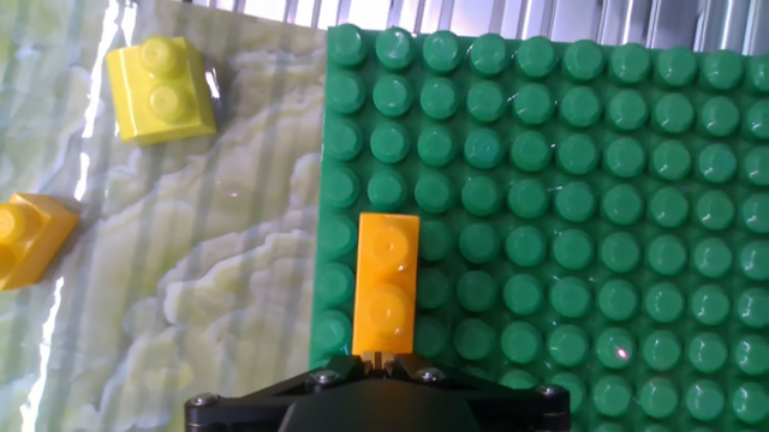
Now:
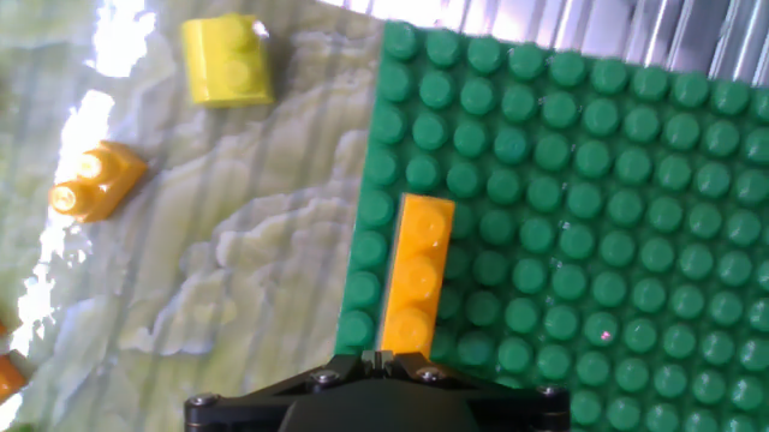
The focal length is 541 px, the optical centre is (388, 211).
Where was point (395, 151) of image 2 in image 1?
[352, 168]
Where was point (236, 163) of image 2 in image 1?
[178, 204]
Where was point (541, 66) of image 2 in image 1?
[506, 58]
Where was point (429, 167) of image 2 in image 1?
[393, 182]
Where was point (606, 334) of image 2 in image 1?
[621, 353]
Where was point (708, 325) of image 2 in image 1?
[738, 330]
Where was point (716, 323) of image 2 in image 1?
[747, 326]
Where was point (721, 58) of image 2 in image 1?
[704, 34]
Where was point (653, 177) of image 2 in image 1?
[648, 166]
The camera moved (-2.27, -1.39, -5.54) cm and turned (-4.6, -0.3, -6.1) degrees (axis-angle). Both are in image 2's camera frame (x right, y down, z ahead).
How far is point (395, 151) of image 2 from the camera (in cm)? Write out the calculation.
Same point in image 1: (352, 168)
Lens distortion: small
Corrected for the turn = (352, 168) rotated by (4.6, 0.3, 6.1) degrees = (362, 121)
Shift in x = 362 − 395 = -33 px
Pixels from centre = 362 − 388 = -26 px
Depth = (focal length × move right − pixels from centre × move ahead) ÷ shift = (541 × (-2.27) − (-26) × (-5.54)) ÷ (-33) = (-1228.07 − 144.04) ÷ (-33) = -1372.11 ÷ (-33) = 41.6 cm
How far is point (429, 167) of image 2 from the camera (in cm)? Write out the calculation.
Same point in image 1: (393, 182)
Lens distortion: small
Corrected for the turn = (393, 182) rotated by (4.6, 0.3, 6.1) degrees = (401, 139)
Shift in x = 401 − 429 = -28 px
Pixels from centre = 401 − 388 = 13 px
Depth = (focal length × move right − pixels from centre × move ahead) ÷ shift = (541 × (-2.27) − 13 × (-5.54)) ÷ (-28) = (-1228.07 − (-72.02)) ÷ (-28) = -1156.05 ÷ (-28) = 41.3 cm
